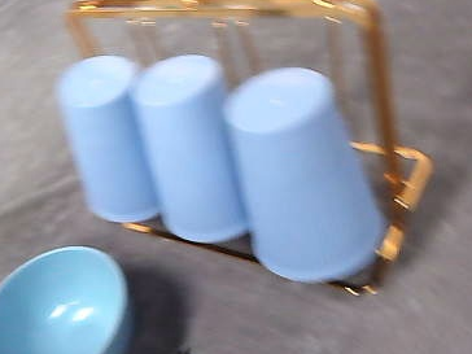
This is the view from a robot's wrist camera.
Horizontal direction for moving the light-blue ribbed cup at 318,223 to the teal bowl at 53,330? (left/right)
left
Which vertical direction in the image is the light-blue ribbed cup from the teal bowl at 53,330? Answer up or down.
up
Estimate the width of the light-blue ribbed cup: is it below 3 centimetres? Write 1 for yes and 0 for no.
0
